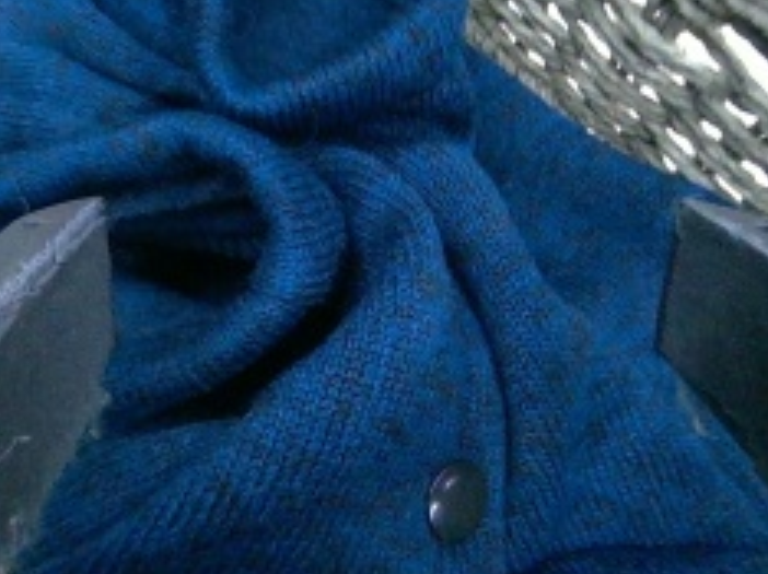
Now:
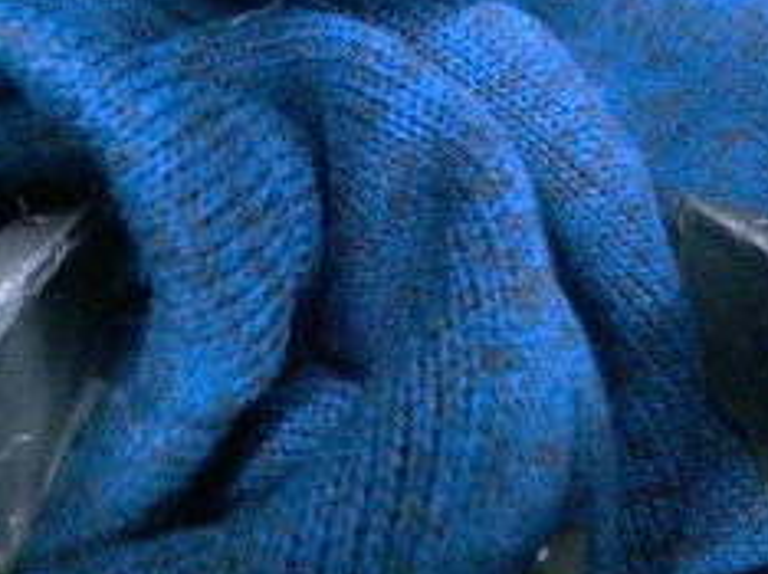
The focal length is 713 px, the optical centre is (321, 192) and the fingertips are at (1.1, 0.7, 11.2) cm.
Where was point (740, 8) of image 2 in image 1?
[625, 176]
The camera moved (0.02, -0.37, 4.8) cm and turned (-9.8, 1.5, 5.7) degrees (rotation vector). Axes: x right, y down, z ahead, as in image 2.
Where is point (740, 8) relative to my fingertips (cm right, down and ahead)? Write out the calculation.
In image 1: (625, 176)
Lens distortion: small
Corrected for the turn = (625, 176) rotated by (9.8, -1.5, -5.7) degrees = (600, 23)
Disparity in x = 600 - 740 = -140 px
Pixels from centre = 600 - 321 = 279 px
Depth = (focal length * move right - pixels from centre * move ahead) / disparity = (713 * 0.02 - 279 * 4.8) / (-140) = (14.26 - 1339.2) / (-140) = -1324.94 / (-140) = 9.5 cm
Right of the camera = (x - centre x) * depth / focal length = (740 - 321) * 9.5 / 713 = 5.6 cm
Down from the camera = (y - centre y) * depth / focal length = (8 - 192) * 9.5 / 713 = -2.5 cm
From the fingertips = (right, down, depth) - fingertips = (5.6, -2.5, 9.5) - (1.1, 0.7, 11.2) = (4.5, -3.2, -1.7) cm
Would the fingertips close on that exact spot? no
